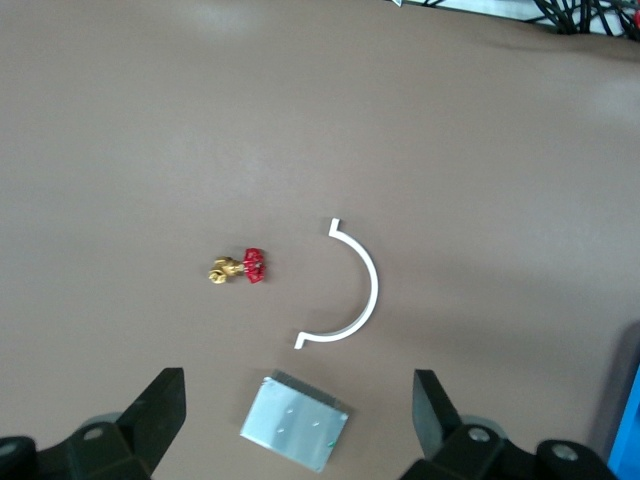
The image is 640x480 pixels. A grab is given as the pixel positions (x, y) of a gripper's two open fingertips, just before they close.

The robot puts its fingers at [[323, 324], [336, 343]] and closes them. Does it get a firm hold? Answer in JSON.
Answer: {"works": false, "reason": "off_balance"}

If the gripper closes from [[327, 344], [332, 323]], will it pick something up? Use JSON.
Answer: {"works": true}

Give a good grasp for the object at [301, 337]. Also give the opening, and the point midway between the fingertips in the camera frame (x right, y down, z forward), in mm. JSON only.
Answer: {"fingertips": [[361, 296], [381, 302]], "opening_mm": 29, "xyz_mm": [70, 81, 567]}

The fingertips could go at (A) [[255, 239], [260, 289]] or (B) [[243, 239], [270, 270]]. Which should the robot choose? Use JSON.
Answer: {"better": "A", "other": "slips"}

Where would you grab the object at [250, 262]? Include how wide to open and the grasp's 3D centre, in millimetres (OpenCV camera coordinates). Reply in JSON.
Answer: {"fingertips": [[254, 240], [256, 288]], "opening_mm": 71, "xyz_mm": [-100, 30, 572]}

